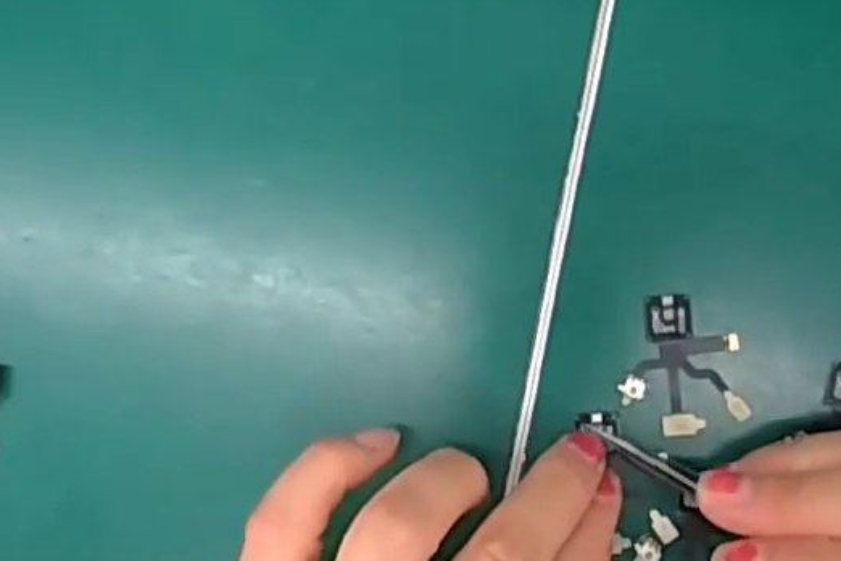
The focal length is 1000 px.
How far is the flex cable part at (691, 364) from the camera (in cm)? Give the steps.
Edges: (682, 293), (682, 439)
Physical size ≈ 3.7 cm
Apparent size = 439 - 293 = 146 px
Depth = focal length × physical size / apparent size = 1000 × 3.7 / 146 = 25.3 cm
